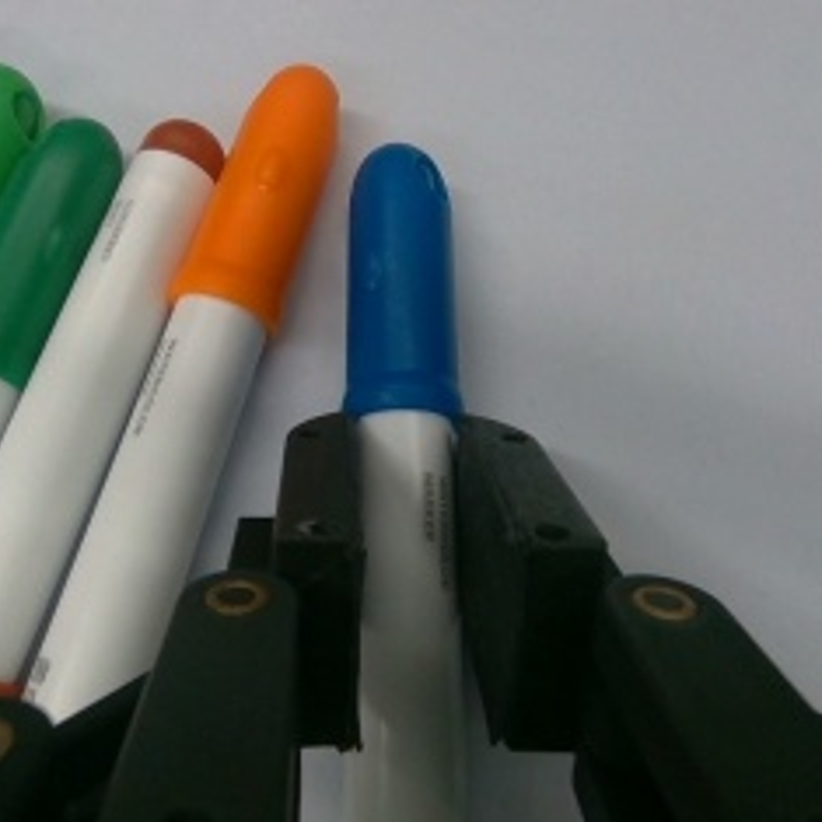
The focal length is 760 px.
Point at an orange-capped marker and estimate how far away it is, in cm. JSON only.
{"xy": [260, 194], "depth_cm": 12.0}
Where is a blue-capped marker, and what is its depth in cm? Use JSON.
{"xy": [400, 288], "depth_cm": 9.6}
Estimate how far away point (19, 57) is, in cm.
14.7
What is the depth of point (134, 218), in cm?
11.9
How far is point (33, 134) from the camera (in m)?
0.13
